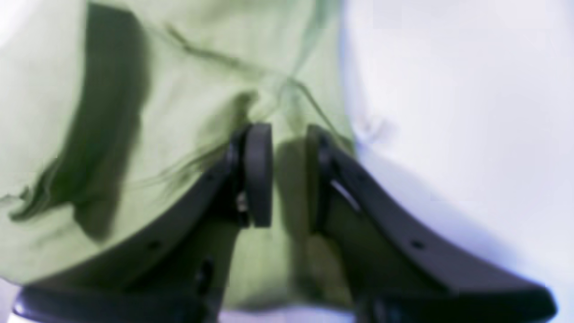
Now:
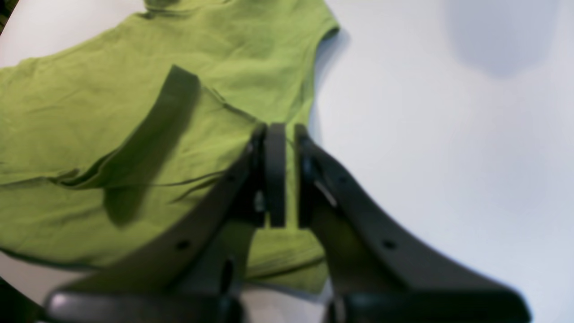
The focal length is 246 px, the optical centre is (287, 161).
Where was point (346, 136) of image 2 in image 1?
out of view
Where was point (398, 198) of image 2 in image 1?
out of view
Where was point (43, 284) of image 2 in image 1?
out of view
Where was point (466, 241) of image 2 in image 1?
out of view
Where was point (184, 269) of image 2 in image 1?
on the gripper
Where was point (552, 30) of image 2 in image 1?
out of view
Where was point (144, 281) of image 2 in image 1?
on the gripper
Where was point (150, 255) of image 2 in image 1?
on the gripper
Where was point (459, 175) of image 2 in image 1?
out of view
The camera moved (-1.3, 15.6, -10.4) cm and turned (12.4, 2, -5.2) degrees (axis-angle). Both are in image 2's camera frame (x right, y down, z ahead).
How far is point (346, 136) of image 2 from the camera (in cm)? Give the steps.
Match in image 1: out of view, so can't triangulate
Estimated depth ≈ 18.6 cm
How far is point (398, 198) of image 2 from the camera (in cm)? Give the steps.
Match in image 1: out of view, so can't triangulate
Estimated depth ≈ 16.1 cm
